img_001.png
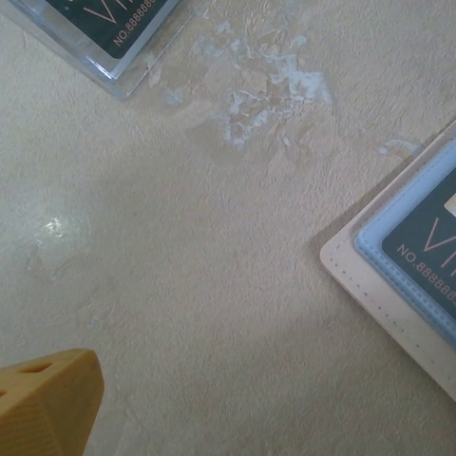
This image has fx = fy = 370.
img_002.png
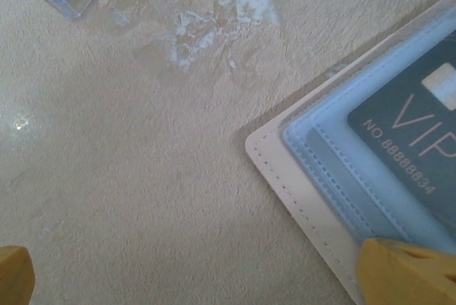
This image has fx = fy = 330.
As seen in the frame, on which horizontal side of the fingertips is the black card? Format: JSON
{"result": "right"}
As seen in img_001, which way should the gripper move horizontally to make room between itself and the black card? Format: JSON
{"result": "right"}
